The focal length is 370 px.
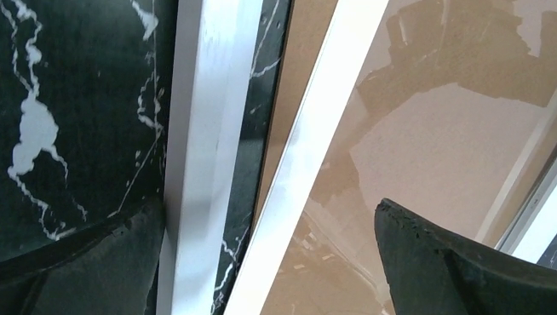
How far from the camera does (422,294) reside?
0.100m

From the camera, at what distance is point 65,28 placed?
0.357 feet

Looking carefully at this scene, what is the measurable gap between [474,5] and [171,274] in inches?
7.64

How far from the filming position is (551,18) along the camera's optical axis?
21.8cm

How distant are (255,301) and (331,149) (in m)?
0.102

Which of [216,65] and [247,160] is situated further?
[247,160]

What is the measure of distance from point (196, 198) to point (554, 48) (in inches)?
9.60

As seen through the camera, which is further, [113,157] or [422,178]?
[422,178]

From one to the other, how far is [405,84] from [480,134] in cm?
9.2

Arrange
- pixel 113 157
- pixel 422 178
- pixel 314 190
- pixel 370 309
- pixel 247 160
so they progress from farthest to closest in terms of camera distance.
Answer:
pixel 370 309 → pixel 422 178 → pixel 314 190 → pixel 247 160 → pixel 113 157

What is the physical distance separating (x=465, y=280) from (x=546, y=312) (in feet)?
0.078

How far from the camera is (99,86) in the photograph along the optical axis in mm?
121

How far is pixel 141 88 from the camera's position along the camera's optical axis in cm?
12.8

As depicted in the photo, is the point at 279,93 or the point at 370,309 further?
the point at 370,309

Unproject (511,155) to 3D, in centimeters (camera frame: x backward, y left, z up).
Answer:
(-27.7, -17.5, 0.2)

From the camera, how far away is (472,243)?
0.095 m

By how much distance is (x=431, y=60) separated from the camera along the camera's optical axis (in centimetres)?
18.8

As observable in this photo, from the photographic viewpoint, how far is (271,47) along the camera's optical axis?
143mm

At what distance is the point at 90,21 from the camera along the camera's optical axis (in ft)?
0.365

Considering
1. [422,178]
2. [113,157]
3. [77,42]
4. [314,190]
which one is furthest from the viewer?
[422,178]

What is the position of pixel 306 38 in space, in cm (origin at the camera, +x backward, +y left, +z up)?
(-14.7, -1.1, 4.7)

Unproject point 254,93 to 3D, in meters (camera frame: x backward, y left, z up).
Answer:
(-0.149, 0.010, 0.026)

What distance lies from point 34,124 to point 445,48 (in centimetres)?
18.5
